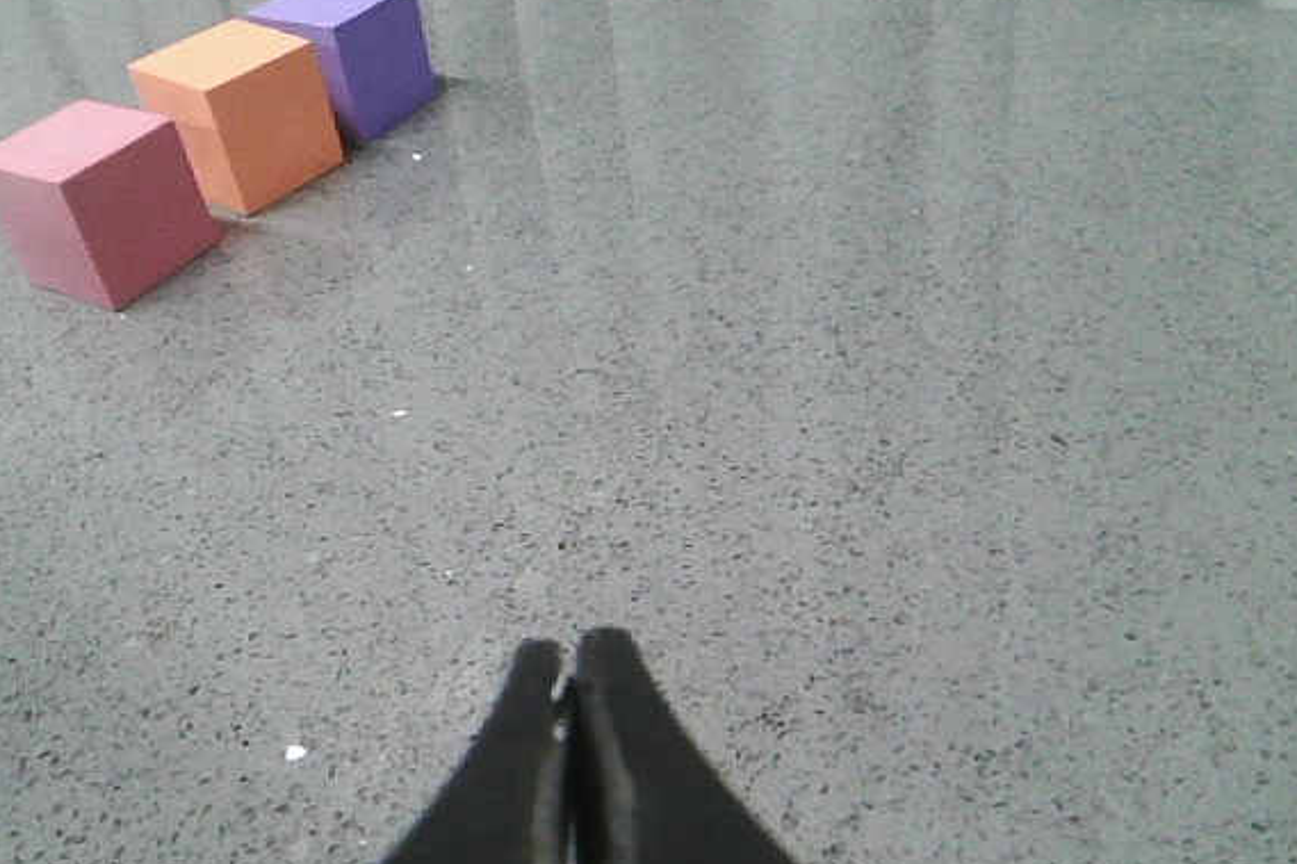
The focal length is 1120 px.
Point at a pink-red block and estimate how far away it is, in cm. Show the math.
Pixel: (92, 190)
Endpoints: (55, 112), (148, 290)
Apparent span = √((148 − 55)² + (290 − 112)²) = 201 px
Actual span ≈ 8.4 cm
Depth = focal length × actual span ÷ apparent span = 1120 × 8.4 ÷ 201 = 46.8 cm
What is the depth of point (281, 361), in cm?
42.3
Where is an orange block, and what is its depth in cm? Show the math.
Pixel: (245, 96)
Endpoints: (206, 31), (287, 192)
Apparent span = √((287 − 206)² + (192 − 31)²) = 180 px
Actual span ≈ 8.0 cm
Depth = focal length × actual span ÷ apparent span = 1120 × 8.0 ÷ 180 = 49.8 cm
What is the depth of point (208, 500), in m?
0.365
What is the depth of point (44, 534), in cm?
36.2
